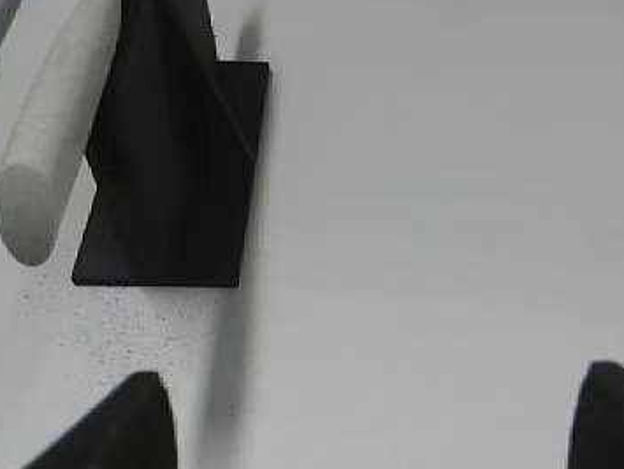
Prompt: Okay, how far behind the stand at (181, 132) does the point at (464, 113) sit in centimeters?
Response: 6.4cm

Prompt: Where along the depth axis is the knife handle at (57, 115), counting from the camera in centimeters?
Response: 27.9cm

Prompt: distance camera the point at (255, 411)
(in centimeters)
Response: 37.4cm

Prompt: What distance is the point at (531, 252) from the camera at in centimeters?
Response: 41.6cm

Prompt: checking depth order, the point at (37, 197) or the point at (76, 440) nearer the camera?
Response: the point at (76, 440)

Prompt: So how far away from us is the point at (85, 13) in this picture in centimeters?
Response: 32.4cm

